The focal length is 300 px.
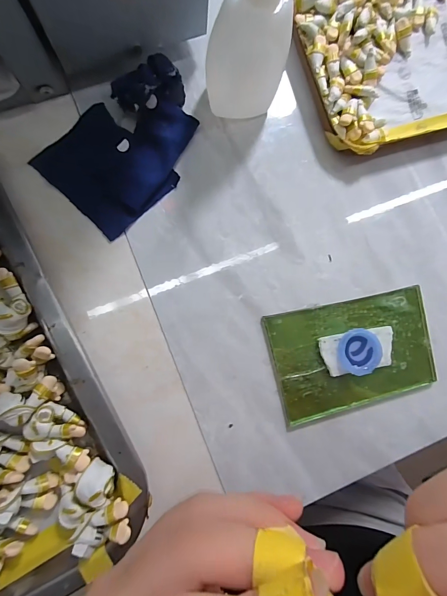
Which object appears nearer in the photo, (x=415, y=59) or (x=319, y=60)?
(x=319, y=60)

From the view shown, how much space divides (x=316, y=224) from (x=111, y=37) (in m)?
0.156

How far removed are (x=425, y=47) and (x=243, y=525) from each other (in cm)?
30.4

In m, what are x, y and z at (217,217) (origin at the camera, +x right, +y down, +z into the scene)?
(-0.004, -0.051, 0.191)

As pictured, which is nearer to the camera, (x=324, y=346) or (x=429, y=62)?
(x=324, y=346)

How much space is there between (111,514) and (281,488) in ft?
0.326

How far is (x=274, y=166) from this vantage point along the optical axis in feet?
0.647

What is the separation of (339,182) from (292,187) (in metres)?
0.033

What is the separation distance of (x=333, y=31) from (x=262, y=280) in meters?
0.162

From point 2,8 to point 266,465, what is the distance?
0.269 meters

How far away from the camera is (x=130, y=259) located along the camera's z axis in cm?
18.4

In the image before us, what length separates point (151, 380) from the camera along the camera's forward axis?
181 mm

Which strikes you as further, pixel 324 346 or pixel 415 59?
pixel 415 59

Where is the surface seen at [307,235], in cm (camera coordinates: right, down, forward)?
(5.5, -4.1, 19.7)

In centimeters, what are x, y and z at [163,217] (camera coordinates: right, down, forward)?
(-3.7, -5.0, 18.8)

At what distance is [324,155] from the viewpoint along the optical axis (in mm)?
200

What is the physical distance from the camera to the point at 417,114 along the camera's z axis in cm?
20.5

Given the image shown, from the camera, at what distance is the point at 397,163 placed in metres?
0.207

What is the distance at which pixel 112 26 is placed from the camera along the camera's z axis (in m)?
0.158

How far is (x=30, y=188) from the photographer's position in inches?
6.83

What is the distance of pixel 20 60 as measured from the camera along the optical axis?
6.11 inches
